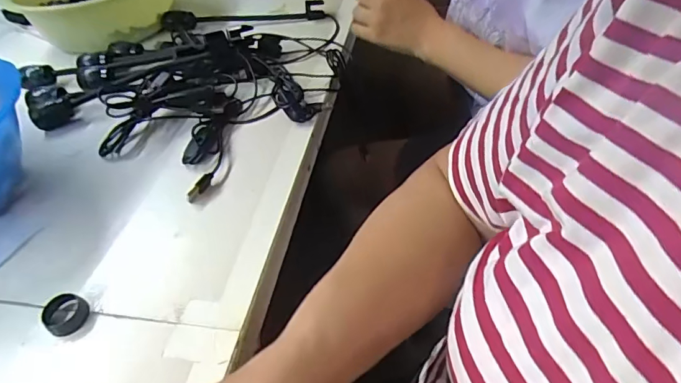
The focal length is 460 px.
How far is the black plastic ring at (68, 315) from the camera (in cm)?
32.7
